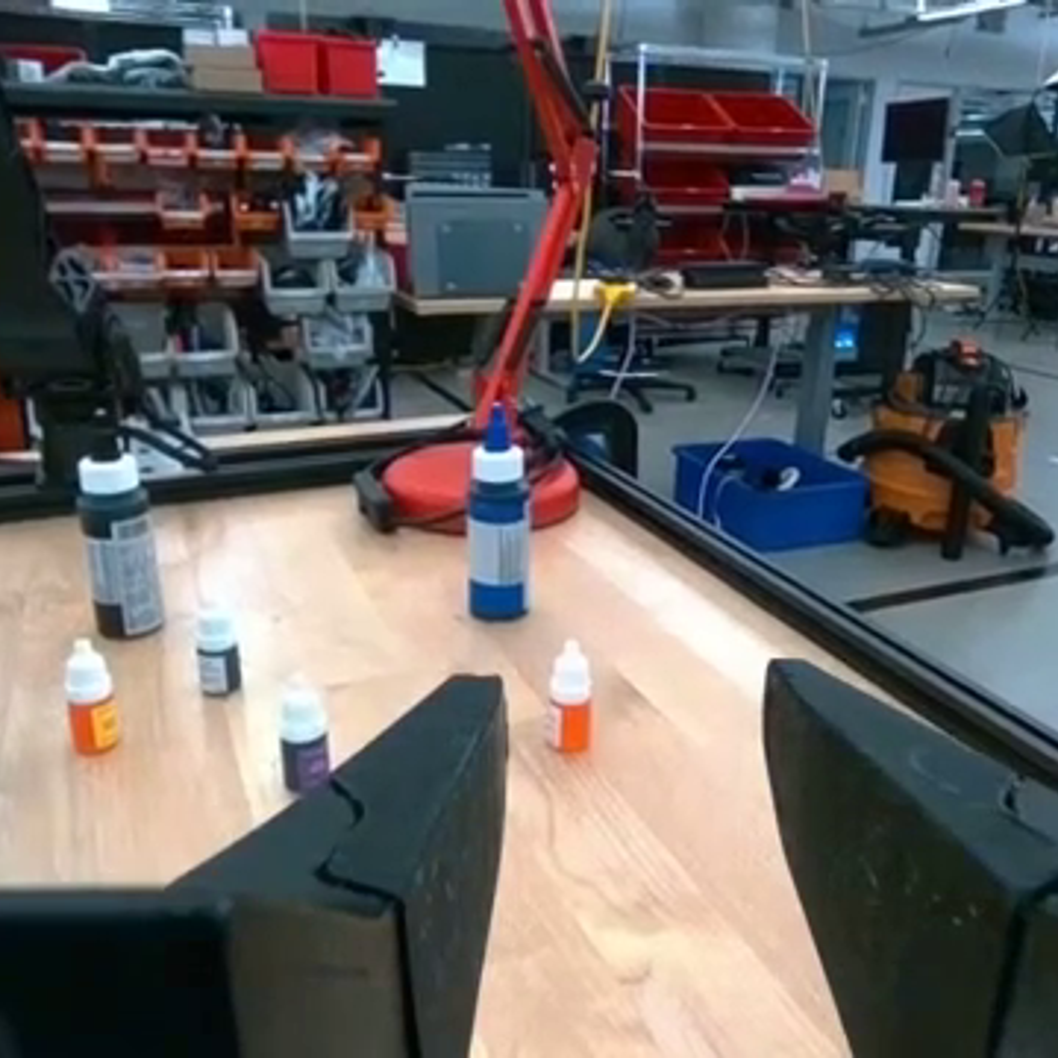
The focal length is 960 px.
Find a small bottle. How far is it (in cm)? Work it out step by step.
Location: (86, 674)
Edges: (82, 638), (98, 752)
Span in pixels = sqrt((98 - 82)^2 + (752 - 638)^2) = 115 px
Actual span ≈ 5.0 cm
Depth = focal length * actual span / span in pixels = 960 * 5.0 / 115 = 41.7 cm
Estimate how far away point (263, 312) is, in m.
2.377
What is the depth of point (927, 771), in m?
0.075
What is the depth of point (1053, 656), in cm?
238.8
